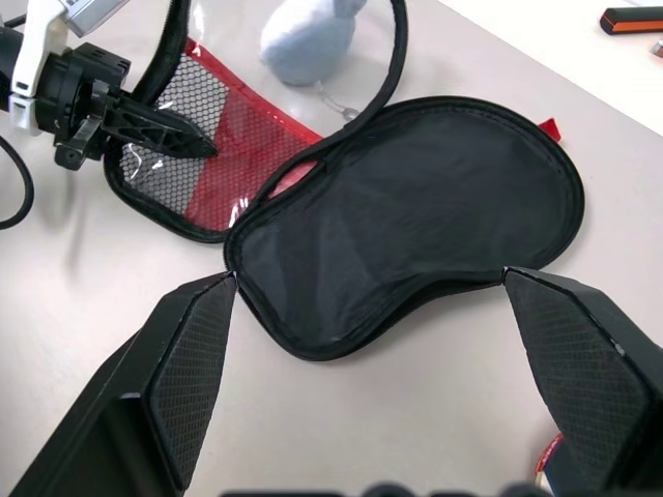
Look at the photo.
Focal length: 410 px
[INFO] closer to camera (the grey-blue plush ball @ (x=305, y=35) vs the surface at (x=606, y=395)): The surface at (x=606, y=395).
